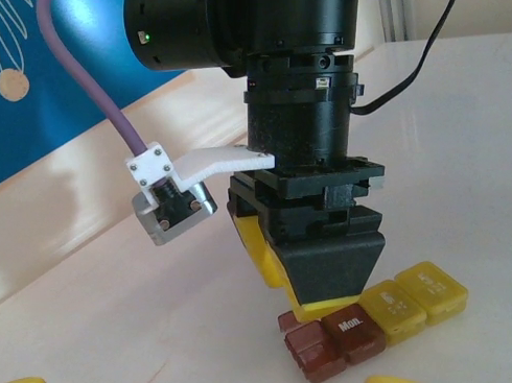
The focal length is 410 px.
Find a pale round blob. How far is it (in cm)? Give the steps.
Position in the image: (13, 82)
Endpoints: (13, 69), (13, 101)
Size in the image = 101 − 69 = 32 px
Real size ≈ 3.6 cm
Distance from the camera = focal length × real size / size in the image = 410 × 3.6 / 32 = 46.1 cm
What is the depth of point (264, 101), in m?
0.215
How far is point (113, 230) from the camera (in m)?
0.572
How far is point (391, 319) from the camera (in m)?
0.263
